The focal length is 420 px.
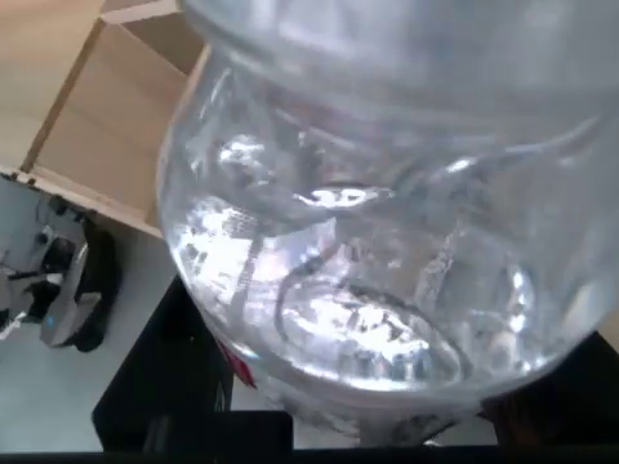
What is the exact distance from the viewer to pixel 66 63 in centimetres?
76.6

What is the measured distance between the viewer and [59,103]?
747 mm

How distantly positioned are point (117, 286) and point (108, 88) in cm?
142.5

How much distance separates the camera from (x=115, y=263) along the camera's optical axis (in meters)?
2.08

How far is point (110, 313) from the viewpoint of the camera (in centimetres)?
198.6

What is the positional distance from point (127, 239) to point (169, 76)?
4.570ft

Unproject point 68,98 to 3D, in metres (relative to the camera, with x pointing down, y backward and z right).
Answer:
(-0.247, -0.761, -0.445)

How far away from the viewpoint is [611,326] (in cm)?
43.1

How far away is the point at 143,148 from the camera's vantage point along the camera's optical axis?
35.25 inches

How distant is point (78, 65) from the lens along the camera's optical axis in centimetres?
75.7

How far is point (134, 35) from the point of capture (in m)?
0.82

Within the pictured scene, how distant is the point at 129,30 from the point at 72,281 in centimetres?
155.9

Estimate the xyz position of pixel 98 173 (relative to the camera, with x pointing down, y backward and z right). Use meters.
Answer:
(-0.119, -0.835, -0.426)

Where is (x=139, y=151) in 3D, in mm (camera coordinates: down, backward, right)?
(-173, -890, -365)

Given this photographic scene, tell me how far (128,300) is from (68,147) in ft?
4.30

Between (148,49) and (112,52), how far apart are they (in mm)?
75

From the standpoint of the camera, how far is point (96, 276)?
79.15 inches

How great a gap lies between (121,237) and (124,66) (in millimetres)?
1460
